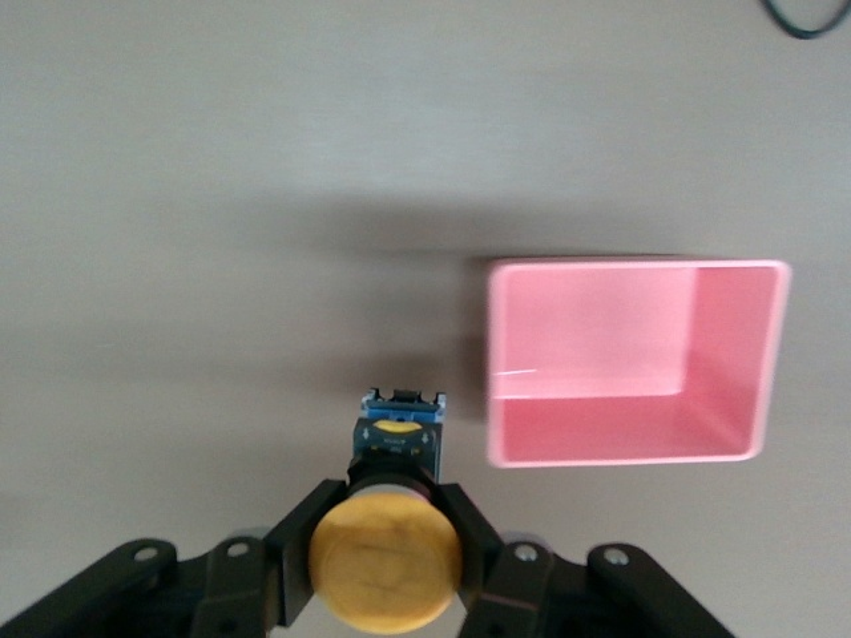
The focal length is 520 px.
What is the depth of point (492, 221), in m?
0.314
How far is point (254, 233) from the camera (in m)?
0.311
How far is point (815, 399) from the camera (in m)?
0.349
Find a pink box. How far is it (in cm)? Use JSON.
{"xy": [625, 362], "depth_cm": 33.8}
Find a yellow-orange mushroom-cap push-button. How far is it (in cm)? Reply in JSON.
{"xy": [386, 552], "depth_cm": 12.6}
